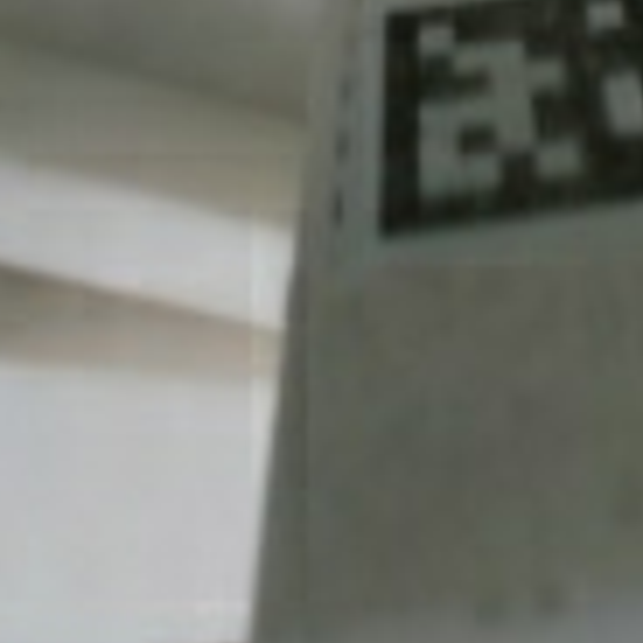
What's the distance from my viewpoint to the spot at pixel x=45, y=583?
approximately 13.0 cm

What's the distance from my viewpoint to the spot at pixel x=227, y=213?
approximately 12.5 cm

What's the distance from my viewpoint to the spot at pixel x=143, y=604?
approximately 13.1 cm

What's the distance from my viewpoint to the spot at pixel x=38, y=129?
approximately 12.9 cm

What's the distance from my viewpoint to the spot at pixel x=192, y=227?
approximately 12.5 cm

